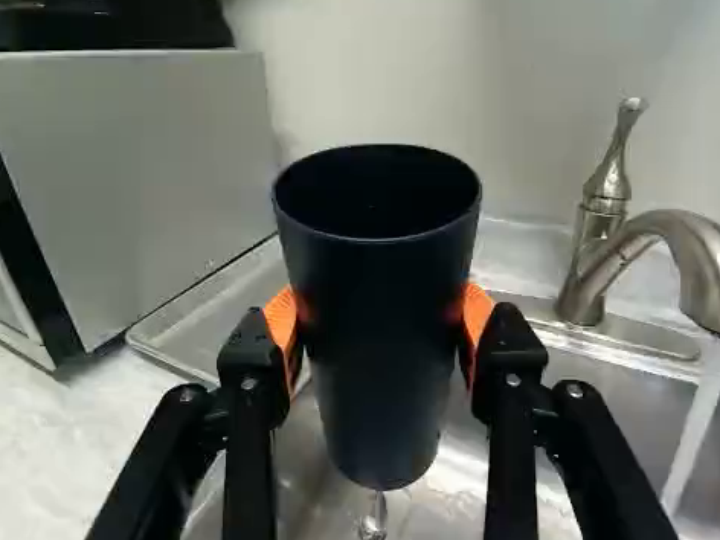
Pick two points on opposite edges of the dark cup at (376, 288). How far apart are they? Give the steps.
Real span ≈ 16.6 cm
Edge pixels: (376, 145), (376, 488)
Span in pixels = 488 − 145 = 343 px
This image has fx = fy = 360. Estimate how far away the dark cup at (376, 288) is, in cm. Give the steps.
Depth = focal length × real span / span in pixels = 360 × 16.6 / 343 = 17.4 cm
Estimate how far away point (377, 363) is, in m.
0.127
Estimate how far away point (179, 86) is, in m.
0.423
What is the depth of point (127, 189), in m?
0.389
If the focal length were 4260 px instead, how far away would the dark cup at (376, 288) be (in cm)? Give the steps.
Depth = focal length × real span / span in pixels = 4260 × 16.6 / 343 = 206.2 cm
